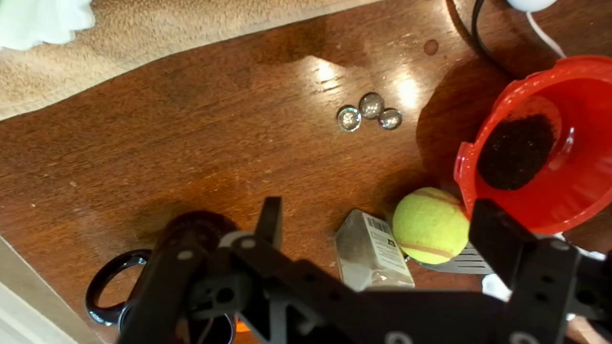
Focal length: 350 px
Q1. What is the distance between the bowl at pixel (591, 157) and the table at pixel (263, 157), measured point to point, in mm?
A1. About 269 millimetres.

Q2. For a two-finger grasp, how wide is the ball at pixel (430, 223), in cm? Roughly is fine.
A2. About 6 centimetres.

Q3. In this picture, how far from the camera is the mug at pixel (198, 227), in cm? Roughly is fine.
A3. About 29 centimetres.

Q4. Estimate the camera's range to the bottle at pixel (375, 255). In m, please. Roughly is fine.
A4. About 0.27 metres.

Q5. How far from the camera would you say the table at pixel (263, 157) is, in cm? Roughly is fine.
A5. About 30 centimetres.

